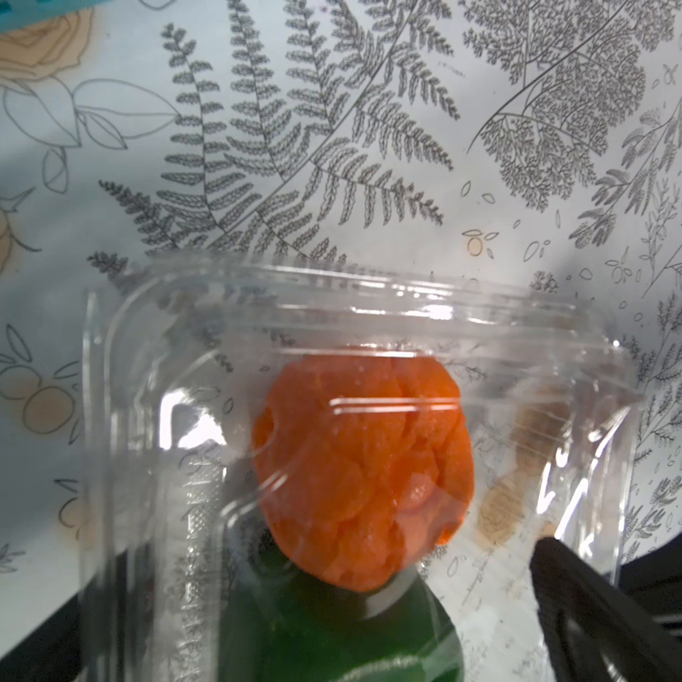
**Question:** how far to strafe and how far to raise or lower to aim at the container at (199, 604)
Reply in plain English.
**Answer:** 45 millimetres left and 38 millimetres down, then it's aligned.

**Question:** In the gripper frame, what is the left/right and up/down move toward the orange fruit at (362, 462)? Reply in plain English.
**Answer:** 6 millimetres right and 15 millimetres up, roughly.

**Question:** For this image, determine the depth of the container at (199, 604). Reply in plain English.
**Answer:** Close to 122 millimetres.

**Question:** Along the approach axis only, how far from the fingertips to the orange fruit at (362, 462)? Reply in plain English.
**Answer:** That'd be 15 millimetres.

